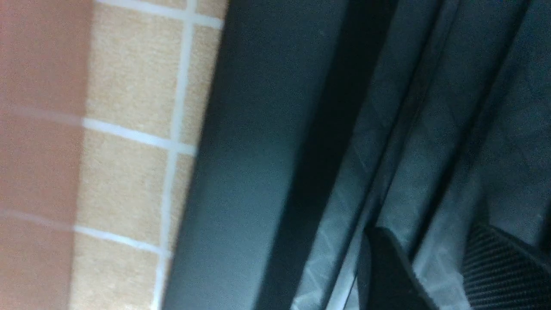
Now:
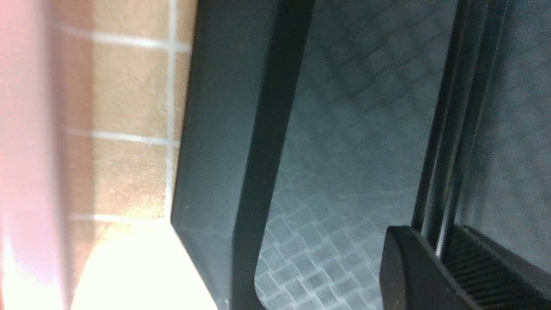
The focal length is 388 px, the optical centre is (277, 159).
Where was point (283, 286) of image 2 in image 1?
out of view
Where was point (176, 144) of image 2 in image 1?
[169, 254]
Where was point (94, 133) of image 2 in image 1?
[77, 227]
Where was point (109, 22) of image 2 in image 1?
[104, 107]
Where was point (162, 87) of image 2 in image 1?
[159, 188]
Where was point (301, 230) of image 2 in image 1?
out of view
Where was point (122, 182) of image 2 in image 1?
[104, 285]
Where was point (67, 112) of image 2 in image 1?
[48, 201]
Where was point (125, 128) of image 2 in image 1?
[112, 227]
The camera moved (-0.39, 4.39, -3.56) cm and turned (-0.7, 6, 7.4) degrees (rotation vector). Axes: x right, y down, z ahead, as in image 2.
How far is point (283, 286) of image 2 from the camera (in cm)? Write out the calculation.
In image 1: out of view, so can't triangulate
Depth by eye ≈ 17.1 cm
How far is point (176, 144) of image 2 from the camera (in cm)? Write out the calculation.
In image 1: (169, 254)
Lens distortion: small
With the camera's turn undone = (169, 254) rotated by (0.7, -6, -7.4) degrees = (138, 268)
Disparity in y = 268 - 144 = 124 px
Pixels from centre = 268 - 159 = 109 px
Depth = (focal length × move down - pixels from centre × move ahead) / disparity = (388 × 4.39 - 109 × (-3.56)) / 124 = (1703.32 - (-388.04)) / 124 = 2091.36 / 124 = 16.9 cm
